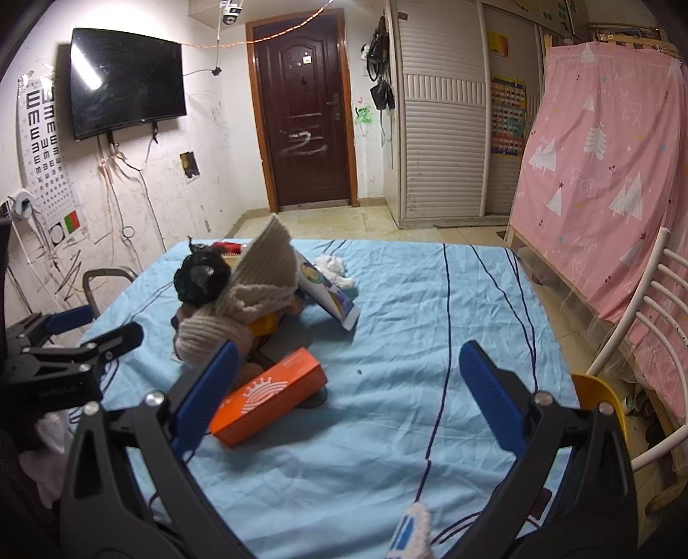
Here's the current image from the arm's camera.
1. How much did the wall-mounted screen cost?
I can't tell from the photo.
2. Which object has the greater depth, the point at (266,258) or point (399,202)? Reply in plain English.
Depth comparison of the point at (266,258) and point (399,202): the farther is point (399,202).
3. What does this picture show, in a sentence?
It shows robot grippers over a blue-covered surface with a heap of mixed items on it, in a lived-in room with a dark door at the back.
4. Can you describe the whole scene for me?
A table or bed covered in a light blue sheet with dark lines holds a pile of items, including knitted fabric and an orange box, with black and blue gripper arms reaching in from the near side. Behind it are a dark reddish-brown door, a wall-mounted screen above hanging cables, and an eye chart on the left wall. On the right are a pale louvered cabinet, a pink curtain with white tree shapes and a white metal chair.
5. Compute the depth of the white wad at (333,268) in camera coordinates. [mm] Reply in plain English.
The camera is separated from the white wad at (333,268) by 306 millimeters.
6. Tell me which of the point at (331,292) and the orange box at (269,395) is more distant from the lens. Reply in plain English.
Of the point at (331,292) and the orange box at (269,395), the one with the larger depth is the point at (331,292).
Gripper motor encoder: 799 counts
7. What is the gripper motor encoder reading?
The gripper motor encoder reads 799 counts.
